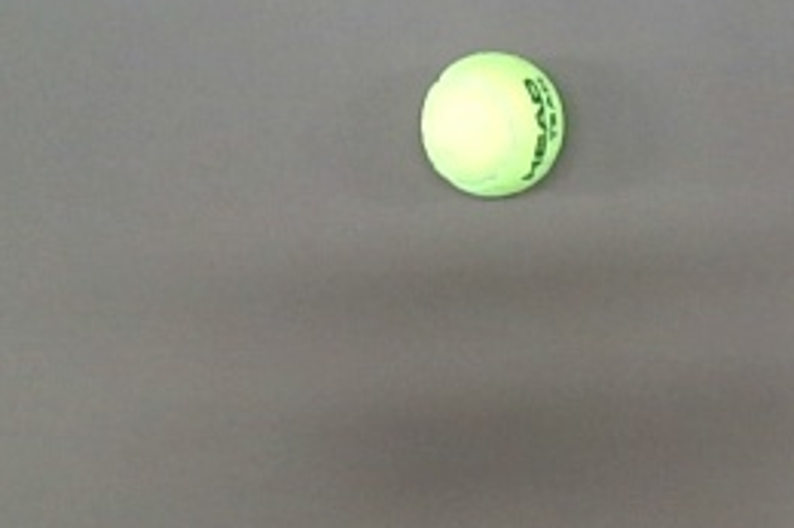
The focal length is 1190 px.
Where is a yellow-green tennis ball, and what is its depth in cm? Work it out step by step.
Position in the image: (493, 117)
Opposite edges: (493, 53), (493, 196)
Size in the image = 196 - 53 = 143 px
Actual size: about 6.5 cm
Distance = focal length * actual size / size in the image = 1190 * 6.5 / 143 = 54.1 cm
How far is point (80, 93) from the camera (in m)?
0.585
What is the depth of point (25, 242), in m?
0.601
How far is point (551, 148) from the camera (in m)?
0.544
